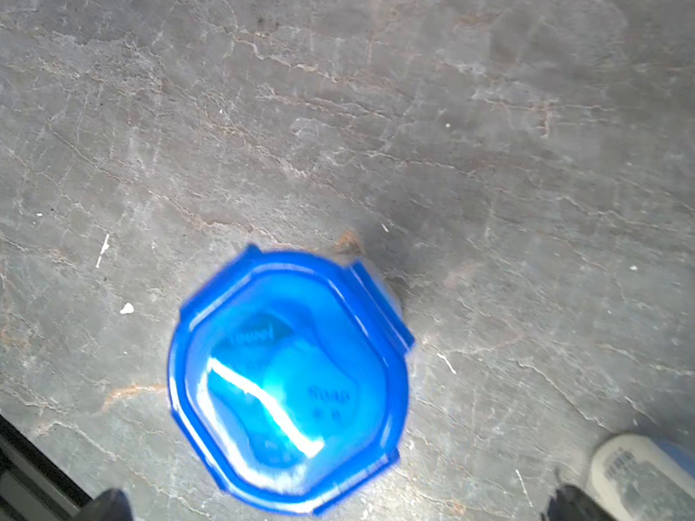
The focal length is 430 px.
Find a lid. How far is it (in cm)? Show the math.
Pixel: (291, 342)
Opposite edges: (269, 510), (306, 252)
Size in the image = sqrt((306 - 269)^2 + (510 - 252)^2) = 261 px
True size: about 8.4 cm
Depth = focal length * true size / size in the image = 430 * 8.4 / 261 = 13.8 cm
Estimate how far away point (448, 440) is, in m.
0.28
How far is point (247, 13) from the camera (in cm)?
29.0
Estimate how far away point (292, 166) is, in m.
0.29
